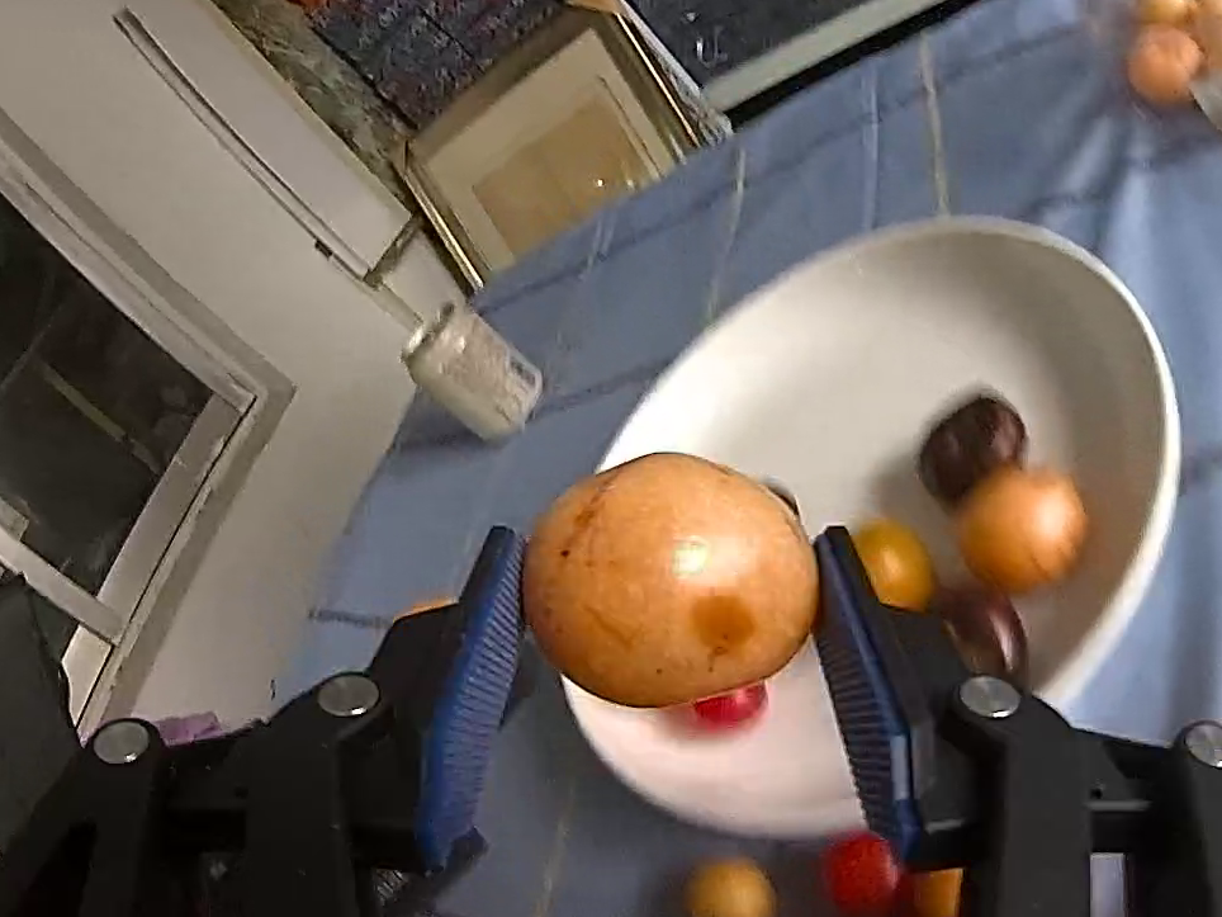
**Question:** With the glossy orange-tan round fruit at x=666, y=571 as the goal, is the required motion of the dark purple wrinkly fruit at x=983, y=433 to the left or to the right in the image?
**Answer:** left

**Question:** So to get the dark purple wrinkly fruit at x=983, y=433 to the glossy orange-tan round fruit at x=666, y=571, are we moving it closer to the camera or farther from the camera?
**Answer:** closer

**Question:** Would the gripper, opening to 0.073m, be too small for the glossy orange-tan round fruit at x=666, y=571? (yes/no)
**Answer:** no

